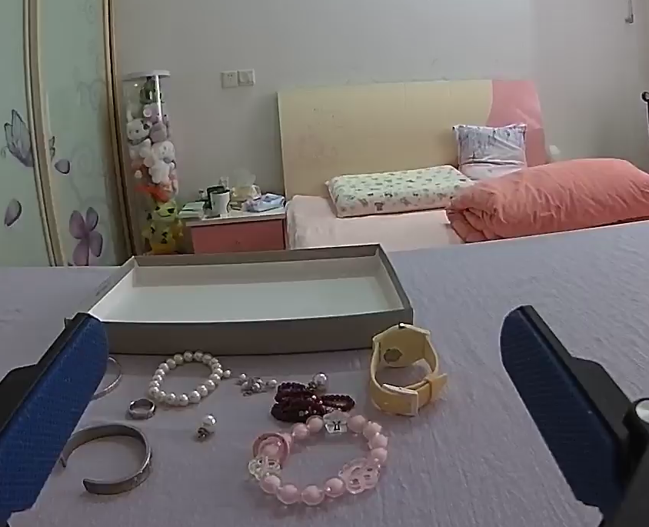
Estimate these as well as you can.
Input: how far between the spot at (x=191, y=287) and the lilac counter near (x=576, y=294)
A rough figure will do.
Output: Approximately 0.46 m.
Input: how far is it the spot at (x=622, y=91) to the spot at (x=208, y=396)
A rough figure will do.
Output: It's about 3.24 m.
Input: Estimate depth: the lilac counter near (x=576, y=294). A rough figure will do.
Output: Looks like 0.48 m.
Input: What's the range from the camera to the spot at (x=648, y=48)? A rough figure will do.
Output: 2.49 m or so.
